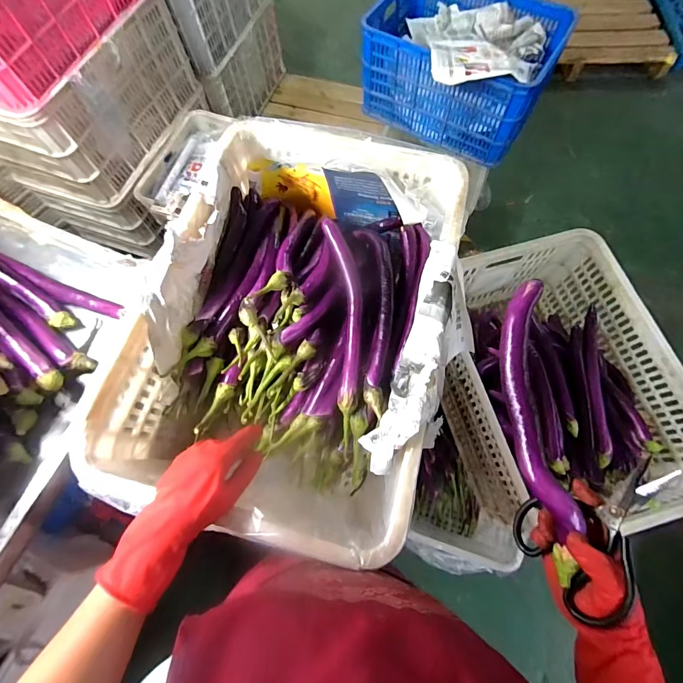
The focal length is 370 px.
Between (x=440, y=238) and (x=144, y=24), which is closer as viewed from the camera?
(x=440, y=238)

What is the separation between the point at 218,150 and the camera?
0.614 meters

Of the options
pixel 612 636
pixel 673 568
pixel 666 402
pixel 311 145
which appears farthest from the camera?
pixel 673 568

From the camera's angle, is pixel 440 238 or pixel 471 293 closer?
pixel 440 238

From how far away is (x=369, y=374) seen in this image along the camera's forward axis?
1.777 ft

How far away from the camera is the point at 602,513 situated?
0.376 m

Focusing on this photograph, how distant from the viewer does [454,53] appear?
1.127m

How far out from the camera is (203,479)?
40.0 centimetres

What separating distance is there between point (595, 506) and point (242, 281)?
56.2 cm

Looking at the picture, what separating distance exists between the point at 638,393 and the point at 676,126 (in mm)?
1710

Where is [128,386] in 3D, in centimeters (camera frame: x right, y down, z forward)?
(-31.6, 6.5, 55.1)

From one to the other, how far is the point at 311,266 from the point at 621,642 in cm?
59.1

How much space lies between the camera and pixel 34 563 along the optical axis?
2.688 feet

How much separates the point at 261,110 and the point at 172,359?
5.232ft

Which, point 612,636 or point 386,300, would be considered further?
point 386,300

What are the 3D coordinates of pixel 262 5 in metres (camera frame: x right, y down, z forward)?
(-0.323, -1.366, 1.461)

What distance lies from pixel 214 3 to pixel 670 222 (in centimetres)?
213.7

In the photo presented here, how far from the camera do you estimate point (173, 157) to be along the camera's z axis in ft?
4.100

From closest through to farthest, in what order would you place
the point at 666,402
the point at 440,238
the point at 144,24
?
the point at 440,238 < the point at 666,402 < the point at 144,24

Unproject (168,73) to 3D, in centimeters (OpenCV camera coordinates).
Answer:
(-56.3, -87.3, 117.8)

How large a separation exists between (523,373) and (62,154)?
1.230 m

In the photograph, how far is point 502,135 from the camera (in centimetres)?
123.8

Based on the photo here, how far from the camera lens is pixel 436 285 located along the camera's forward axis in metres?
0.522
